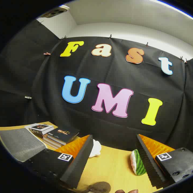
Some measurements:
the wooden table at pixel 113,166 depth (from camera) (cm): 38.3
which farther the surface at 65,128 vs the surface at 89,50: surface at 89,50
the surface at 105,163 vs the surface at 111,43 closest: surface at 105,163
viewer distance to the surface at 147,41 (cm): 82.5
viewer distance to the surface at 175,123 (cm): 65.5
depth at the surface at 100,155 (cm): 50.0
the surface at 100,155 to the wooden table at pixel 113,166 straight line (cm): 14.0
